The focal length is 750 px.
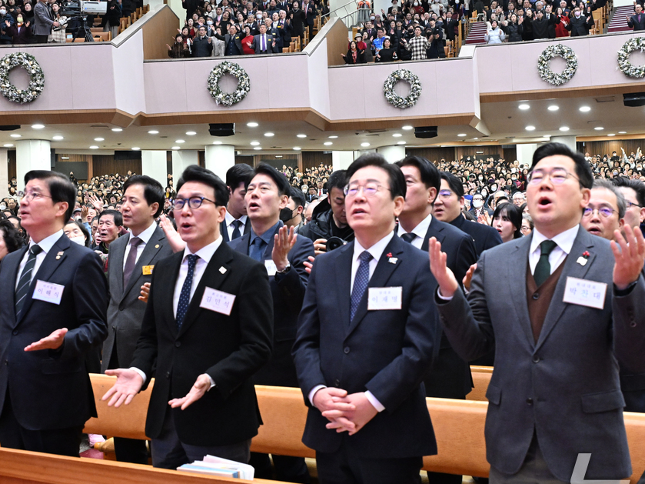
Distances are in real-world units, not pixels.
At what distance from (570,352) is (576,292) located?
157 millimetres

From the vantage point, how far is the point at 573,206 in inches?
84.2

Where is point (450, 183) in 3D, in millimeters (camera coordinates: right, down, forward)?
(690, -318, 4065)

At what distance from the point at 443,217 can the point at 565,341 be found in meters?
2.10

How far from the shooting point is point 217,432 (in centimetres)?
250

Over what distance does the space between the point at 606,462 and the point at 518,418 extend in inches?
9.5

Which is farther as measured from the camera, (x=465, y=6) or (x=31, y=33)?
(x=465, y=6)

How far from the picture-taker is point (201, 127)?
49.7ft

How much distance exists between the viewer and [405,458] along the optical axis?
2.30 meters

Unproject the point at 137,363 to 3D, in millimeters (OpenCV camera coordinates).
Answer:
(-650, 425, 2687)

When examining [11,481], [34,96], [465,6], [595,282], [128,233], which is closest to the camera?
[595,282]

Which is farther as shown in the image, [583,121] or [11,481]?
[583,121]

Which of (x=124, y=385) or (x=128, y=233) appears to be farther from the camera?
(x=128, y=233)

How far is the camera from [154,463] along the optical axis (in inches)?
104

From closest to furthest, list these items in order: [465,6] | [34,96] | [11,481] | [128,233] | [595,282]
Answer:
[595,282], [11,481], [128,233], [34,96], [465,6]

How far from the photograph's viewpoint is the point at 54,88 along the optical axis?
1300 centimetres

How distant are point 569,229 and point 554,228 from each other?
42 mm

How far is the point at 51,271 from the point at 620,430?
81.0 inches

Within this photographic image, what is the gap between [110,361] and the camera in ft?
13.6

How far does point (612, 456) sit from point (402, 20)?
1514 cm

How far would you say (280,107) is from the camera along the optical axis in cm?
1390

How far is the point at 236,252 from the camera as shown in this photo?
2622 mm

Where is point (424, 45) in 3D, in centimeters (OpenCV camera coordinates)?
(206, -395, 1497)
